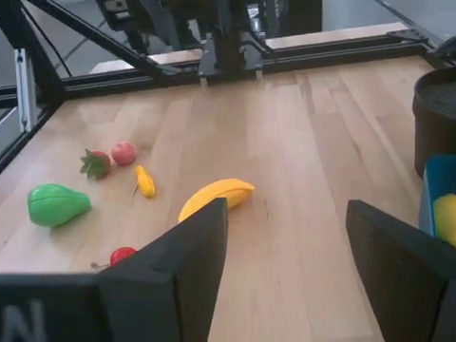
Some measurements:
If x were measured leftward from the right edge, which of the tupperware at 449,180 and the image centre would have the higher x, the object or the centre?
the centre

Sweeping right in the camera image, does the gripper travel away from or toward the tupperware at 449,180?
toward

